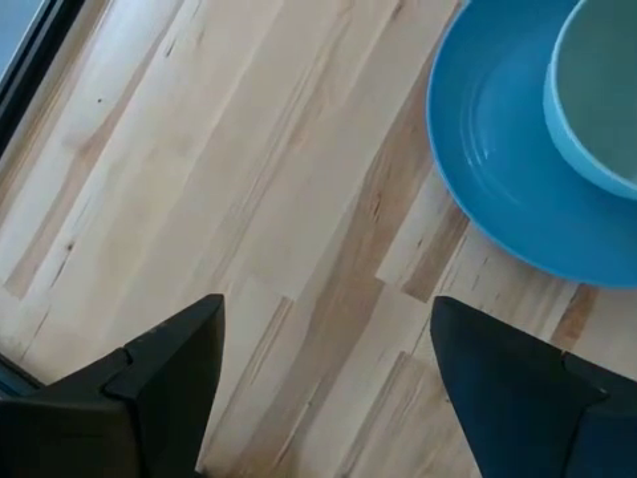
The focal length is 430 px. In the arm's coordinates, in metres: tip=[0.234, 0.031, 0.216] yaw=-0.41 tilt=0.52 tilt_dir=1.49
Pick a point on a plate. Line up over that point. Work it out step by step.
Plate: at (494, 174)
Going straight down, the gripper lands at: (366, 308)
Gap right in the picture ~ 0.096 m
Gap up in the picture ~ 0.097 m
Picture right, in the arm's axes = (cos(yaw), sin(yaw)) = (cos(-0.41), sin(-0.41)) = (0.917, -0.399)
Picture up, in the arm's axes = (-sin(yaw), cos(yaw)) = (0.399, 0.917)
Move = gap right * picture right + gap up * picture up = 0.096 * (0.917, -0.399) + 0.097 * (0.399, 0.917) = (0.127, 0.051) m
New position = tip + move = (0.234, 0.031) + (0.127, 0.051) = (0.361, 0.082) m
Length of the move = sqrt(0.127**2 + 0.051**2) = 0.137 m
Lined up to begin with (within 0.02 m)? 0.137 >= 0.02, so no
